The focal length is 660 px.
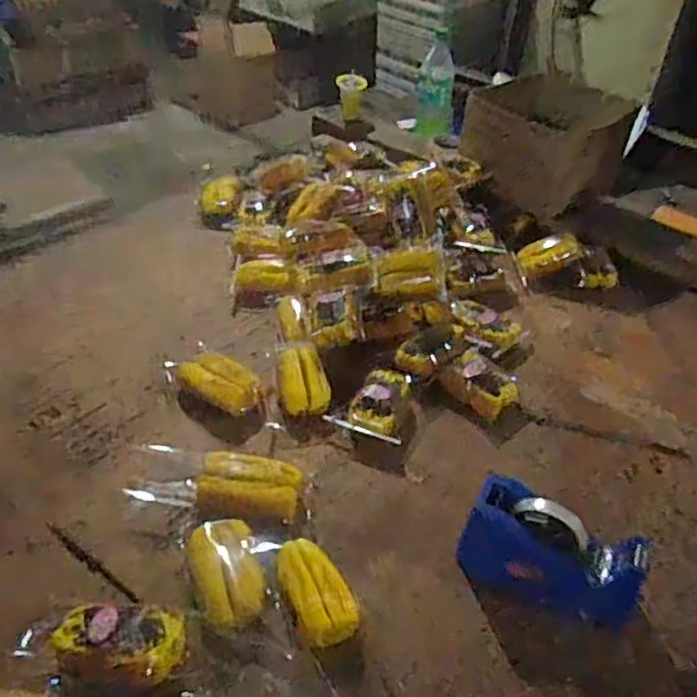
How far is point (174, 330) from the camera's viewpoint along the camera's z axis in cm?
106.9

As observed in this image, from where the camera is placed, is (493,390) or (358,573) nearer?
(358,573)

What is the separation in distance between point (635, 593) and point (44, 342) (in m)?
0.87

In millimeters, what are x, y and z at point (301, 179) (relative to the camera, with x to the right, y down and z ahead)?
(-89, -328, 1292)

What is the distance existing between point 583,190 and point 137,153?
6.038 feet

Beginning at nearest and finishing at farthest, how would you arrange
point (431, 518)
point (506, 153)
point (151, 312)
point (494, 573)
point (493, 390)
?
point (494, 573), point (431, 518), point (493, 390), point (151, 312), point (506, 153)

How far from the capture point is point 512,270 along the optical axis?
3.875 feet

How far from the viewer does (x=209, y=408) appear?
0.92 metres

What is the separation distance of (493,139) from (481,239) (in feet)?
0.84

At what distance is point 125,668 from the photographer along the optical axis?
2.073ft

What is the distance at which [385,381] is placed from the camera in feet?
3.06

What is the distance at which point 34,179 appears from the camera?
2.42 m

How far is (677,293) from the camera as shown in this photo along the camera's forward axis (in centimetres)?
112.6

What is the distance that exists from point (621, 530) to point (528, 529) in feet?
0.74

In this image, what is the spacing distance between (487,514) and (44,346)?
2.283 ft

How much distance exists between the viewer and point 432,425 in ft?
2.96

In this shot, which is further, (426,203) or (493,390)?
(426,203)

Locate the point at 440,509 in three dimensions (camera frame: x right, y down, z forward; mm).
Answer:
(117, 203, 822)

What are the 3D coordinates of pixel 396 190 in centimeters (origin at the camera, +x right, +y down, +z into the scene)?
(8.5, -27.6, 114.7)

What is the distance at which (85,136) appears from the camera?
2549mm

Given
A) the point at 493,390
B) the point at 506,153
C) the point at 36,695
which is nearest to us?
the point at 36,695

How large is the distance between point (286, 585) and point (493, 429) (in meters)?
0.37

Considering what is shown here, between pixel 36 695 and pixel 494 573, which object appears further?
pixel 494 573
